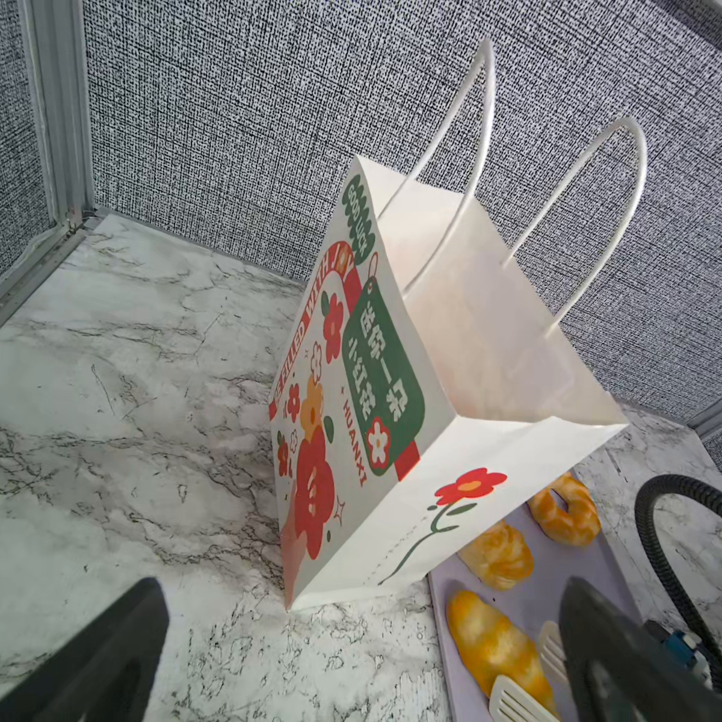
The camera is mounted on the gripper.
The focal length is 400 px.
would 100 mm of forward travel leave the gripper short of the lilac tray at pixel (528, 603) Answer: Yes
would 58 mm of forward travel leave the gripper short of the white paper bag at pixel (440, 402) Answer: Yes
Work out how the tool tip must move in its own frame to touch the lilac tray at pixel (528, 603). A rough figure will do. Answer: Move the gripper 18 cm right, 30 cm down and 21 cm forward.
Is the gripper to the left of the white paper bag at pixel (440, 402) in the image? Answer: Yes
